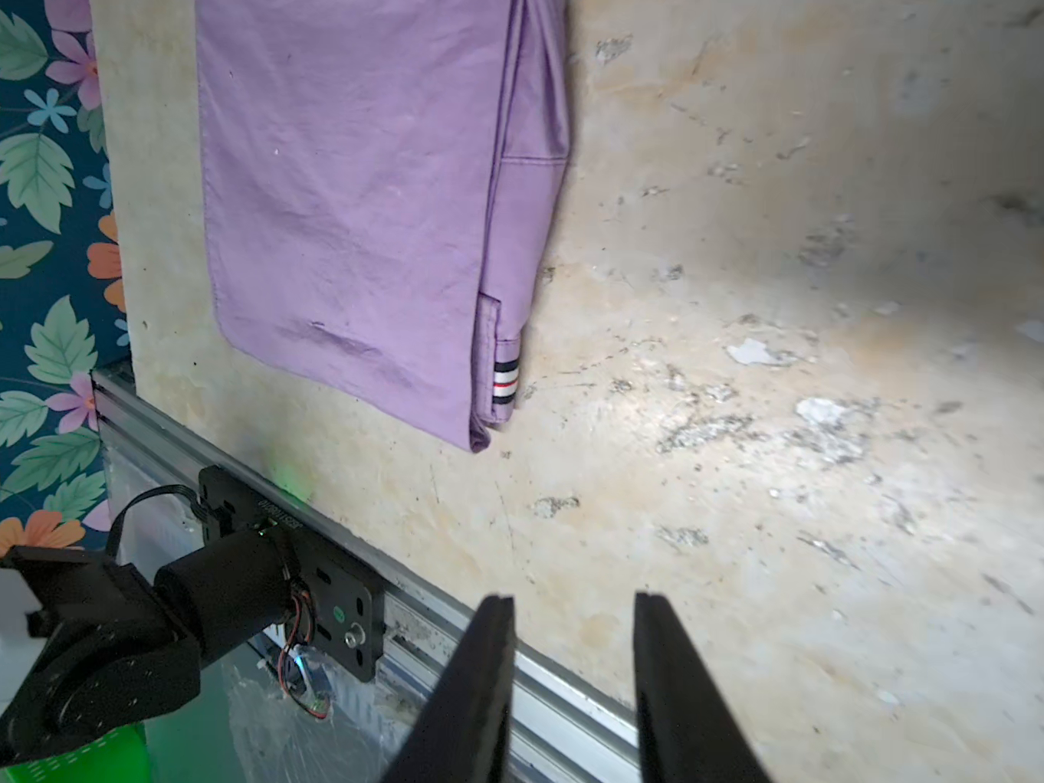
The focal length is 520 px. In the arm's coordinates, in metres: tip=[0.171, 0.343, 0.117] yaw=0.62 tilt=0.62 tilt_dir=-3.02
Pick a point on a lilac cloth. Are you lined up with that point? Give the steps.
Lilac cloth: pixel (379, 1)
Going straight down, the gripper lands at: (711, 432)
Offset right in the picture ≈ -0.147 m
Offset up in the picture ≈ 0.158 m
Picture right, in the arm's axes = (cos(yaw), sin(yaw)) = (cos(0.62), sin(0.62)) = (0.814, 0.581)
Picture up, in the arm's axes = (-sin(yaw), cos(yaw)) = (-0.581, 0.814)
Move = offset right · picture right + offset up · picture up = -0.147 · (0.814, 0.581) + 0.158 · (-0.581, 0.814) = (-0.211, 0.043) m
New position = tip + move = (0.171, 0.343) + (-0.211, 0.043) = (-0.040, 0.386) m
Length of the move = √((-0.211)² + 0.043²) = 0.215 m
Lined up (within 0.02 m)? 0.215 ≥ 0.02, so no
